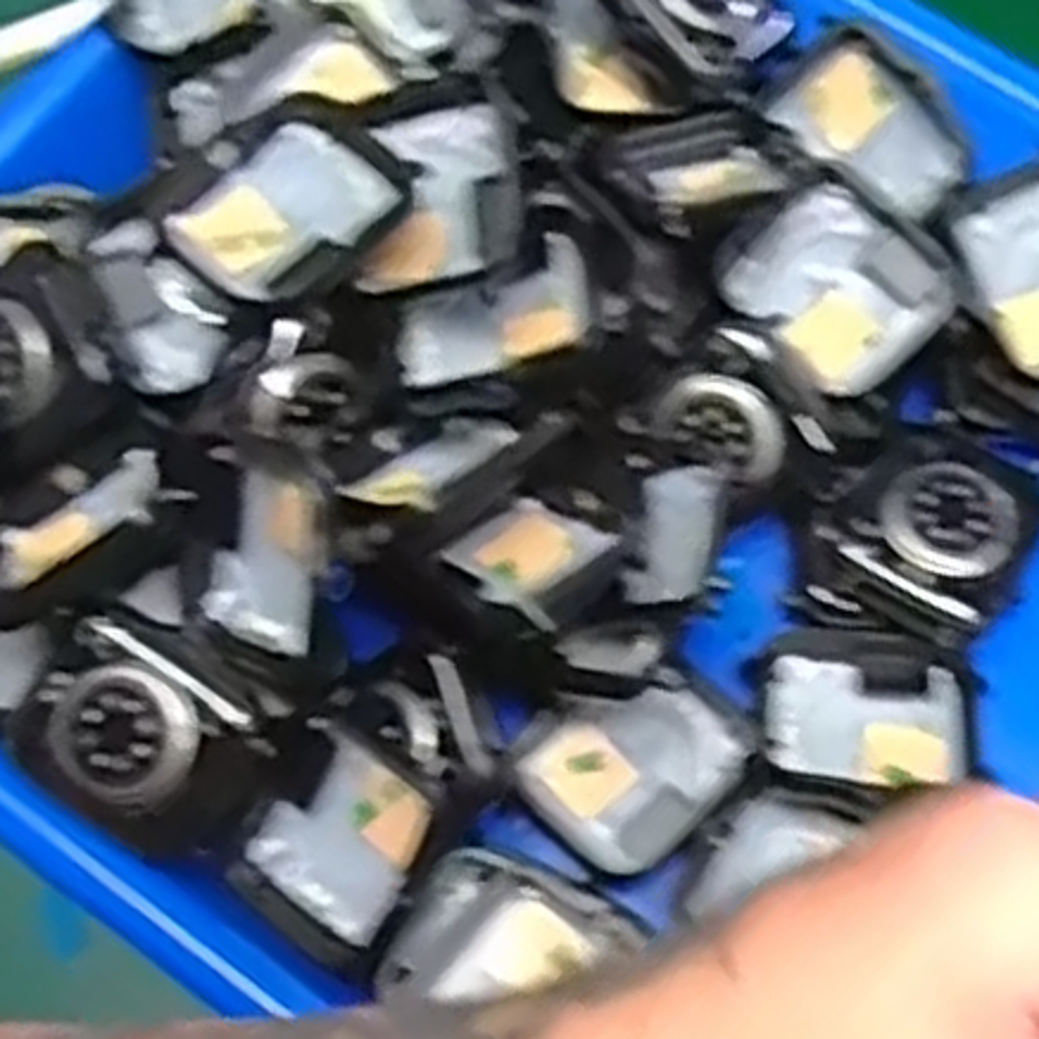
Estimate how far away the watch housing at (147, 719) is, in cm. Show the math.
Opposite edges: (40, 673), (251, 808)
Real size ≈ 4.5 cm
Apparent size = √((251 - 40)² + (808 - 673)²) = 250 px
Focal length ≈ 1570 px
Distance = focal length × real size / apparent size = 1570 × 4.5 / 250 = 28.3 cm
